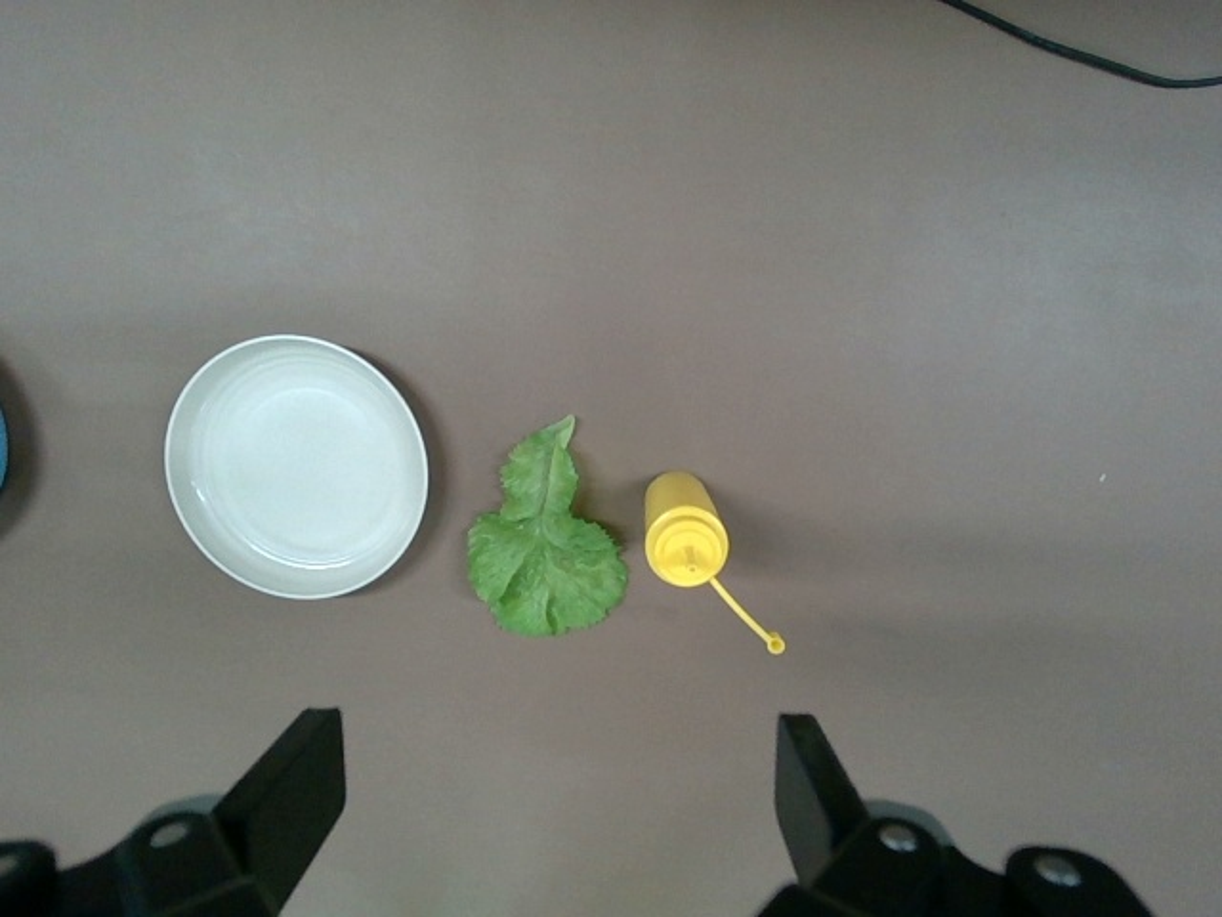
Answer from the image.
1. Estimate where the leaf is relative to the camera in 3D, returning x, y, z in mm with axes x right, y down, z forward.
(-53, 81, 562)
2. Estimate where the yellow squeeze bottle is relative to the camera in 3D, returning x, y, z in mm with axes x right, y down, z forward.
(38, 40, 413)
